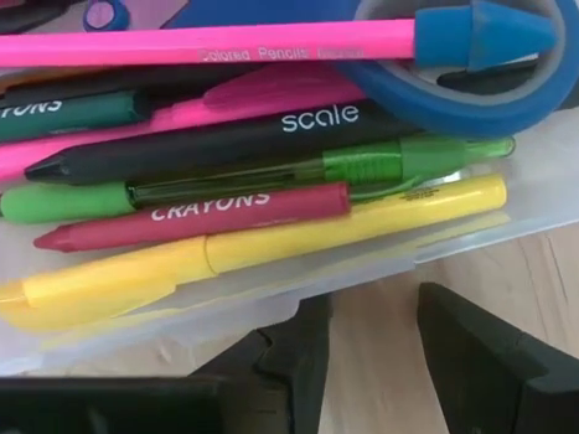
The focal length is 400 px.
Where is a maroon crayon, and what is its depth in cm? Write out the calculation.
Position in the image: (201, 216)
Endpoints: (33, 244), (347, 196)
Span in pixels = sqrt((347 - 33)**2 + (244 - 196)**2) = 318 px
Actual span ~ 7.8 cm
Depth = focal length * actual span / span in pixels = 400 * 7.8 / 318 = 9.8 cm
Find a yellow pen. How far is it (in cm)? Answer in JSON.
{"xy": [251, 253], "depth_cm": 9.8}
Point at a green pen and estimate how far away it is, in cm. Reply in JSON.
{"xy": [313, 175], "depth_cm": 9.6}
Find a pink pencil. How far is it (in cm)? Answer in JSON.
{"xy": [176, 48], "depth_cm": 7.7}
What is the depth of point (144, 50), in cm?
7.7
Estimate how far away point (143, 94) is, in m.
0.090
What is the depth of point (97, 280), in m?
0.096
